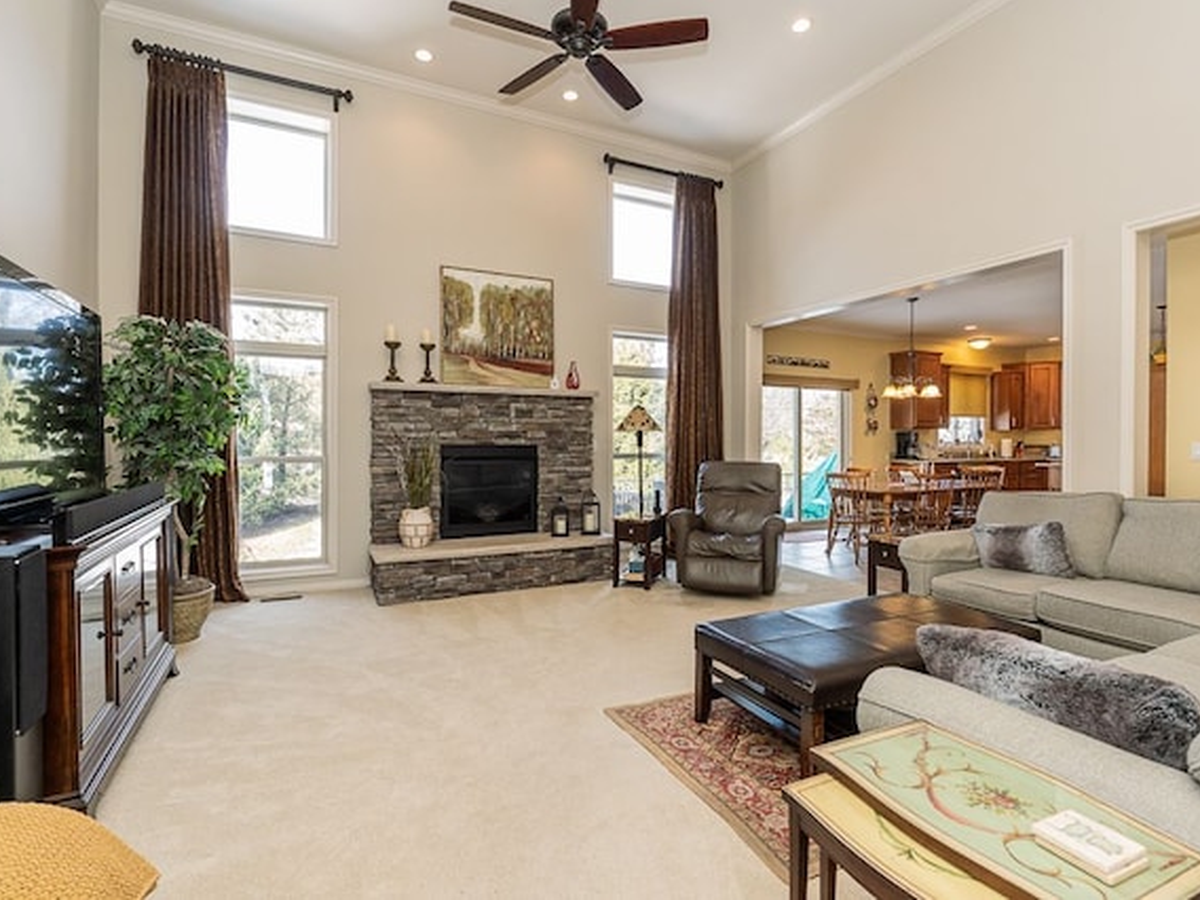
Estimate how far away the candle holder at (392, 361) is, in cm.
514.8
